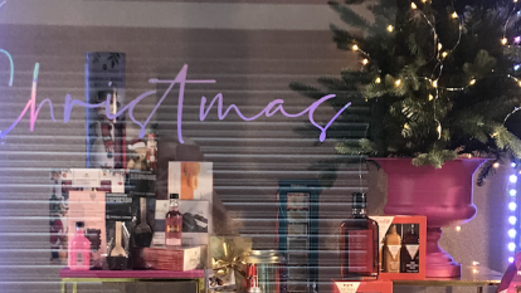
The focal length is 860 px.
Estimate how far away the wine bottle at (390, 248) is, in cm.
206.1
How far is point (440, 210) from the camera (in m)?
2.072
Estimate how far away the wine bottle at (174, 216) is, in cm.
218.9
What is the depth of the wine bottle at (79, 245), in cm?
218.4
